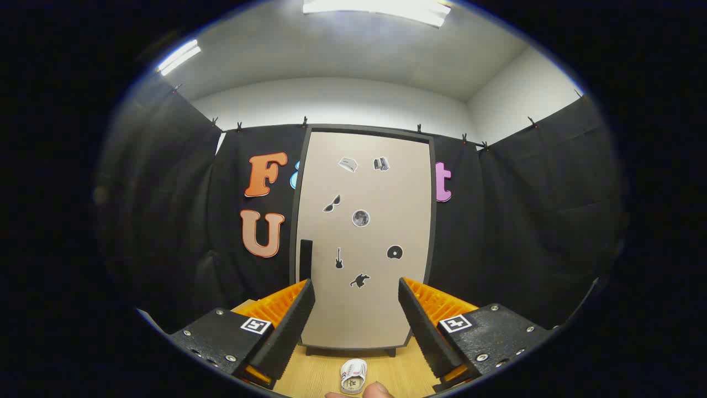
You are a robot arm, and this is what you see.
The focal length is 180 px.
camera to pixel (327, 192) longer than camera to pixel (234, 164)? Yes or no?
no
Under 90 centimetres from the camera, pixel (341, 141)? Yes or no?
yes
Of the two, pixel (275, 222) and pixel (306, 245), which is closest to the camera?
pixel (306, 245)
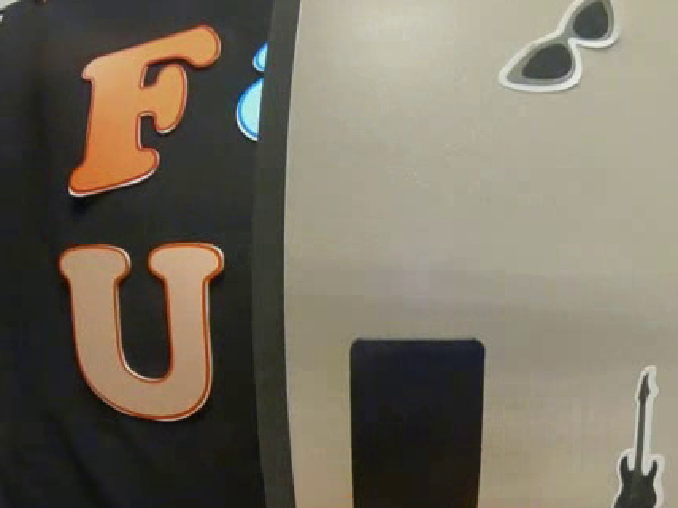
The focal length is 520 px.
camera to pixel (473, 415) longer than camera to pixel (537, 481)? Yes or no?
no
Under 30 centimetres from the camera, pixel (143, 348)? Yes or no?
no
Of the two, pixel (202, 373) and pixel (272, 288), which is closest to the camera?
pixel (272, 288)
